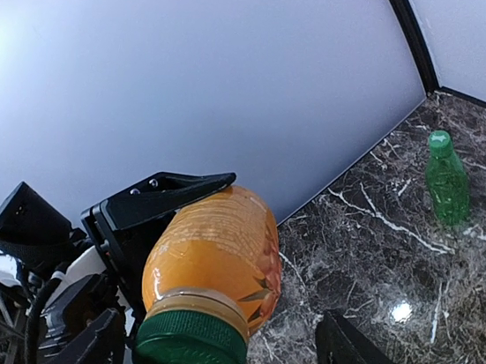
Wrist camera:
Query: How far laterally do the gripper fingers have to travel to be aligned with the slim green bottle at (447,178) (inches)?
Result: right by 11.1
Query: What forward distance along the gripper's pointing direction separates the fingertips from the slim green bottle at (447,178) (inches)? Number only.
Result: 8.4
